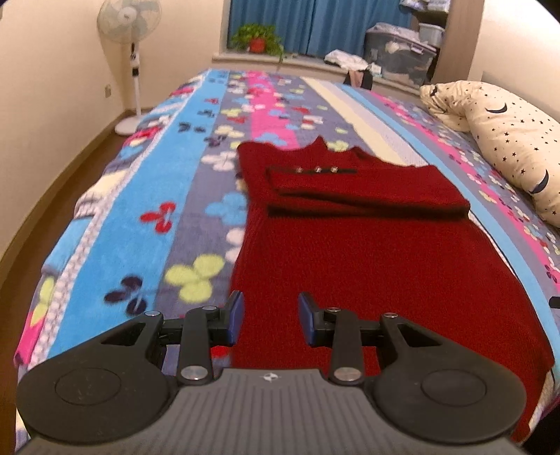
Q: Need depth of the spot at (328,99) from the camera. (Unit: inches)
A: 38.9
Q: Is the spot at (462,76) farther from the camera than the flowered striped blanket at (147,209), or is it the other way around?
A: spot at (462,76)
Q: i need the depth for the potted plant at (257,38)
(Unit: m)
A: 1.671
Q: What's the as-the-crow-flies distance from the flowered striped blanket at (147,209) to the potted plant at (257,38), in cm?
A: 203.7
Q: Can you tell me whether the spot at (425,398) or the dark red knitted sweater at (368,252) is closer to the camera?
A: spot at (425,398)
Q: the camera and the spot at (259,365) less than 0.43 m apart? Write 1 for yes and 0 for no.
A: 1
